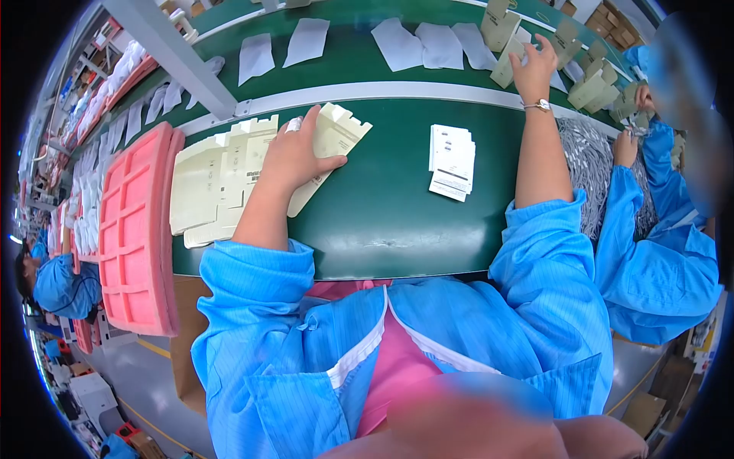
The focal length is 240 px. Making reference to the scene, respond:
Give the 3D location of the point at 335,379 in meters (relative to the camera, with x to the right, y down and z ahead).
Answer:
(-0.030, 0.114, 0.153)

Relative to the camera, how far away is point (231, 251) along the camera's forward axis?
0.256m

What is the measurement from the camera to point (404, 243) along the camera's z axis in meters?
0.338

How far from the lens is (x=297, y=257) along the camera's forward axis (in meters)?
0.280

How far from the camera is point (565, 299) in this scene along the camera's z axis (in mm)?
166

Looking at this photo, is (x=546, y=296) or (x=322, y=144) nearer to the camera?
(x=546, y=296)

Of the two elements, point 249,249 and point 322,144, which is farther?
point 322,144

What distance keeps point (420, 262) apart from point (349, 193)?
146mm

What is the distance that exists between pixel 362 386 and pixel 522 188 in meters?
0.333

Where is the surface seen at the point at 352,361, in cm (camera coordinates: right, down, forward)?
(-1.9, 10.8, 17.3)

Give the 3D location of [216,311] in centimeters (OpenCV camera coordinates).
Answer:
(-20.8, 10.5, 24.5)

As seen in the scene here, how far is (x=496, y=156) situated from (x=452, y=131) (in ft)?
0.279

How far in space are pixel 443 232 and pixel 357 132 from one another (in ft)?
0.682

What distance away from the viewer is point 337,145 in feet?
1.161

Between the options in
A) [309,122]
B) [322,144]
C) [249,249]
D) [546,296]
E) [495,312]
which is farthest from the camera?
[322,144]

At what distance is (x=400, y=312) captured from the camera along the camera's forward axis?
10.41 inches

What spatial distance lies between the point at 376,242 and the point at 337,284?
174 millimetres

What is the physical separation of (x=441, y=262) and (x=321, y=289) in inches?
10.64

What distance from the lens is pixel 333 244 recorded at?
13.56 inches

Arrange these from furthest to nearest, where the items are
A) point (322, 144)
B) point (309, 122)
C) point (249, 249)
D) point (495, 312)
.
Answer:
point (322, 144)
point (309, 122)
point (249, 249)
point (495, 312)

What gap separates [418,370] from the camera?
0.205m

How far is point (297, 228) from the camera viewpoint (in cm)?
34.5
